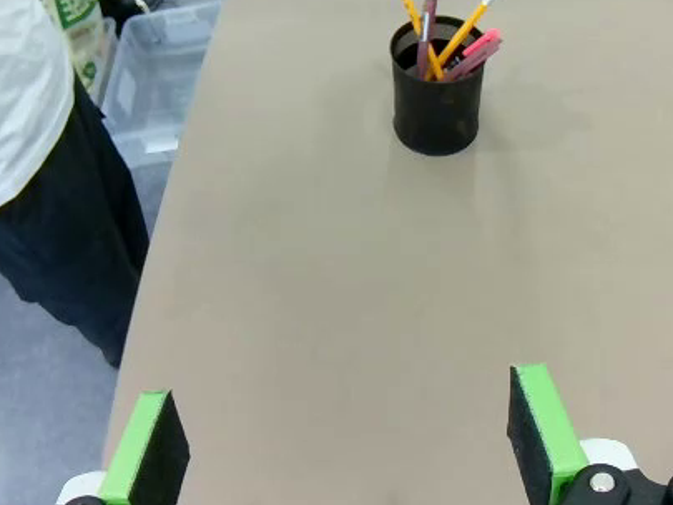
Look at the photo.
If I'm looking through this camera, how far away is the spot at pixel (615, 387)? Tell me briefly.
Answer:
In camera coordinates, the spot at pixel (615, 387) has a depth of 43.2 centimetres.
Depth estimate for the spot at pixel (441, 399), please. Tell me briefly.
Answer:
The estimated depth of the spot at pixel (441, 399) from the camera is 44.7 centimetres.
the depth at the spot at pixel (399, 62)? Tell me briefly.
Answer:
The z-distance from the camera to the spot at pixel (399, 62) is 50.2 centimetres.
